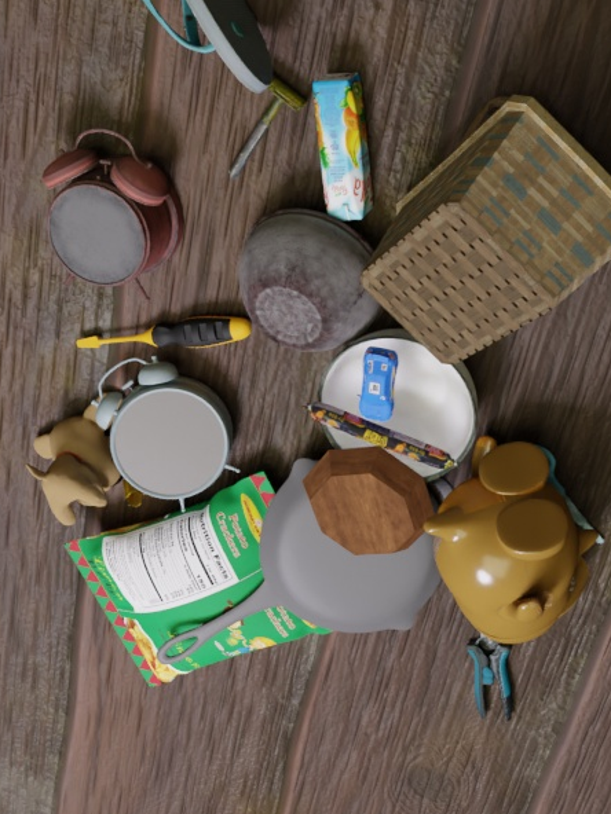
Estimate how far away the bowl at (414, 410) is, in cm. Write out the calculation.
Edge pixels: (317, 397), (476, 397)
True span ≈ 15.1 cm
Apparent span = 476 - 317 = 159 px
Focal length ≈ 1260 px
Distance = focal length × true span / apparent span = 1260 × 15.1 / 159 = 119.7 cm
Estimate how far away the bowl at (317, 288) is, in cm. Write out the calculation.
Edge pixels: (308, 209), (308, 350)
True span ≈ 13.0 cm
Apparent span = 350 - 209 = 141 px
Distance = focal length × true span / apparent span = 1260 × 13.0 / 141 = 116.2 cm
